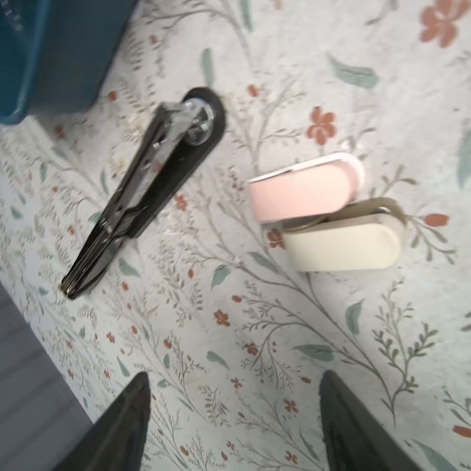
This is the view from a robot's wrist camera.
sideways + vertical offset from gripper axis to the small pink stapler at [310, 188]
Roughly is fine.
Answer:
Right: 4 cm, up: 5 cm.
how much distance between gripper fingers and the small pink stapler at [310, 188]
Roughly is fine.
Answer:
Approximately 9 cm.
